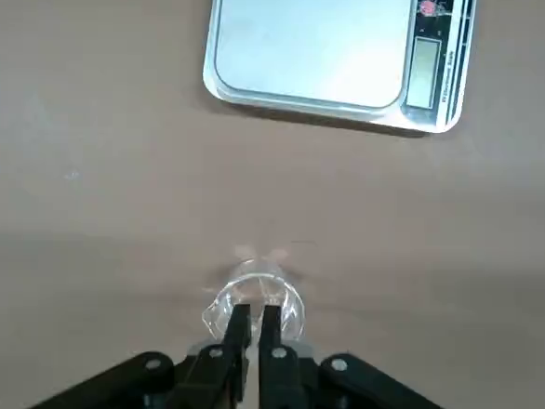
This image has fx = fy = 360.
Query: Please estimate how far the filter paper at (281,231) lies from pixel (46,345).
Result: I can't tell, because I don't see any filter paper.
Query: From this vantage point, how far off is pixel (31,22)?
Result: Somewhere near 28.6 centimeters.
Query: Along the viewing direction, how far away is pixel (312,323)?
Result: Pixel (312,323) sits about 30.1 centimeters away.
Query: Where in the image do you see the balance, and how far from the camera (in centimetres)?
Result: (336,48), 26.1 centimeters
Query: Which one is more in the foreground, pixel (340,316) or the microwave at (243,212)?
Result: No microwave in view, so I can't say.
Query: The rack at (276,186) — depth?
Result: I can't tell, because I don't see any rack.
